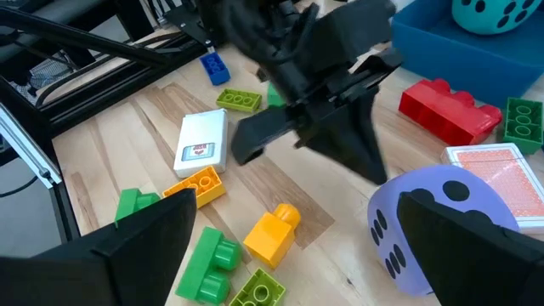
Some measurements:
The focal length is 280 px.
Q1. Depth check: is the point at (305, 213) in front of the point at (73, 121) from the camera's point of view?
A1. yes

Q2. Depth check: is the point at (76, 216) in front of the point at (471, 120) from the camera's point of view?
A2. no

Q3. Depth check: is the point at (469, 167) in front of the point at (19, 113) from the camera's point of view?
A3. yes

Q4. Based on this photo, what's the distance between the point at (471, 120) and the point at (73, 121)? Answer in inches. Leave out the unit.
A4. 22.5

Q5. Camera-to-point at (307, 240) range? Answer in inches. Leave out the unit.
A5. 11.0

